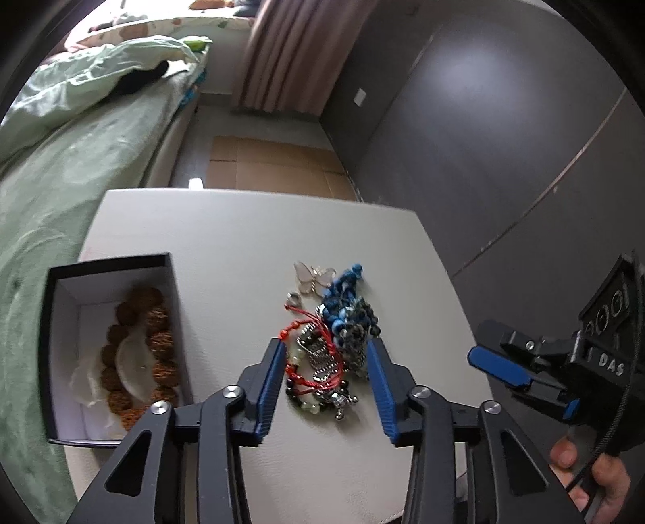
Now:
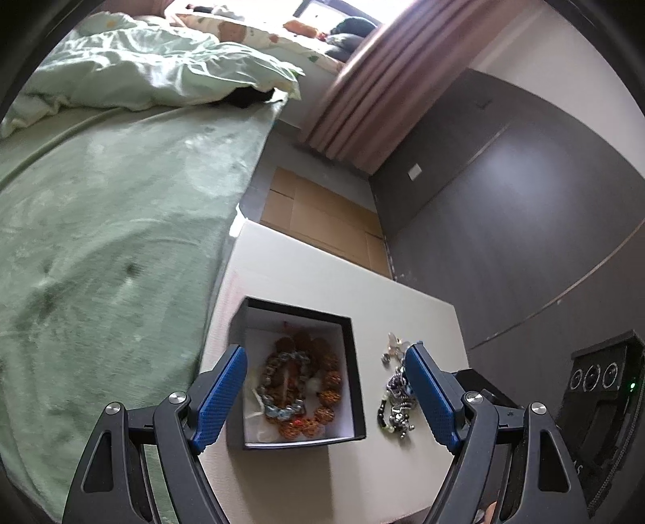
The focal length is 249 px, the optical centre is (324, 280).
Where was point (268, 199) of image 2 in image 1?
[208, 170]
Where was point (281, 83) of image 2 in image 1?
[170, 54]
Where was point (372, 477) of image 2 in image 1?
[293, 484]
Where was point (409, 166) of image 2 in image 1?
[353, 93]
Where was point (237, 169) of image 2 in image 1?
[116, 148]
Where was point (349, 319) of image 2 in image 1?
[168, 255]
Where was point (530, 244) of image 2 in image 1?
[502, 131]
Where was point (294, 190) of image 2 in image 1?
[236, 153]
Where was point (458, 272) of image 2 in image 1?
[430, 183]
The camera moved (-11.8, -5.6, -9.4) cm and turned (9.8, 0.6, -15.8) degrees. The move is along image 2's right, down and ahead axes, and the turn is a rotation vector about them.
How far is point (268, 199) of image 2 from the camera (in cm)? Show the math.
Match in image 1: (208, 170)
Lens distortion: too large to triangulate
Depth by eye ≈ 103.8 cm
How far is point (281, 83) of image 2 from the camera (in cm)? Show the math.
Match in image 1: (170, 54)
Lens distortion: too large to triangulate
Depth by eye ≈ 52.9 cm
